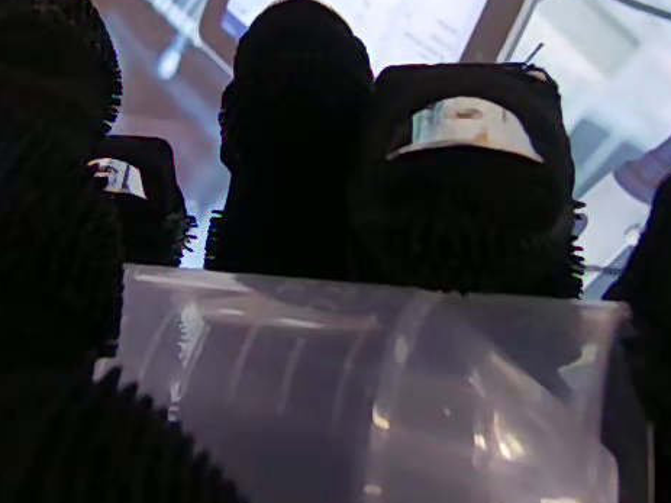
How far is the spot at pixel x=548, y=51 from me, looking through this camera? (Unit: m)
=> 0.694 m
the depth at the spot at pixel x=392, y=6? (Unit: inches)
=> 31.1 in
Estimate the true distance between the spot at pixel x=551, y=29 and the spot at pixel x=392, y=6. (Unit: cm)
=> 17.0 cm
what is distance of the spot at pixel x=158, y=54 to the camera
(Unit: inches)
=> 36.0 in
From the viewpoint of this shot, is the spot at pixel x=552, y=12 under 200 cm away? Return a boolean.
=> true
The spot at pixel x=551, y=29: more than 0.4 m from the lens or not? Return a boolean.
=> true
